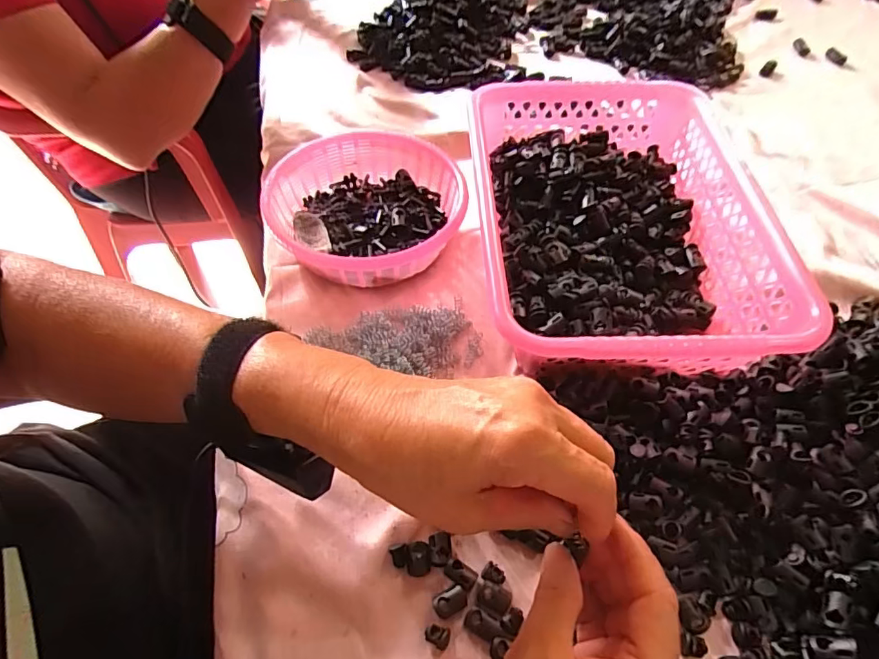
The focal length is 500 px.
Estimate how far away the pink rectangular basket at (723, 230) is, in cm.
41.4
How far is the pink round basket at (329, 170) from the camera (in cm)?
43.8
